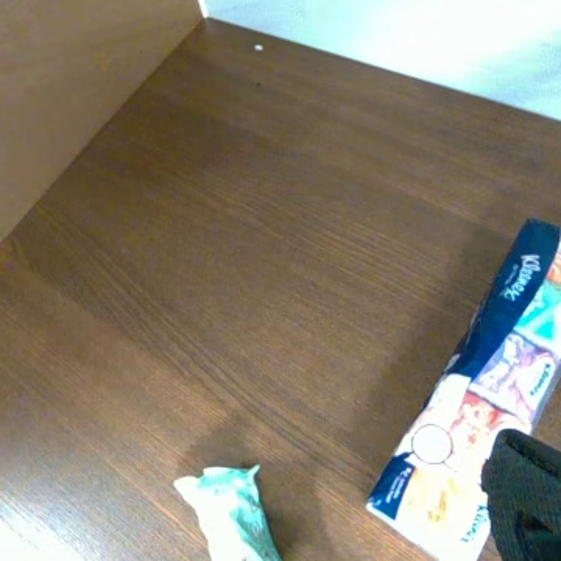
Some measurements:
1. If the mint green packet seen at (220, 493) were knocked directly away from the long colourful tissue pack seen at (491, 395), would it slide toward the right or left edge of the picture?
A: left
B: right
A
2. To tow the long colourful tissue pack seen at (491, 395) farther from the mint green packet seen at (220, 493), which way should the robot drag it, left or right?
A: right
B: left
A
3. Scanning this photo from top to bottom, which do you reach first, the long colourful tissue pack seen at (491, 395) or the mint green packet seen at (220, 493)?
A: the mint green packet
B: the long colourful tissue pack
B
